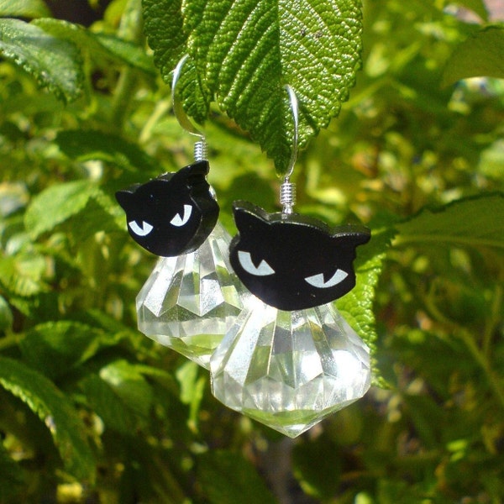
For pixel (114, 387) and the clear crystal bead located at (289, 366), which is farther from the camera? It's pixel (114, 387).
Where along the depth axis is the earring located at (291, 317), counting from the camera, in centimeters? Close to 15.1 cm.
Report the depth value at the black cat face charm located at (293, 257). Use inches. About 5.7 in.
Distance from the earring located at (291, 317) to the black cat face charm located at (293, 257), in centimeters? 1.1 cm
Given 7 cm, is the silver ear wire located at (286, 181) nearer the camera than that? No
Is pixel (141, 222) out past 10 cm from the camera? Yes
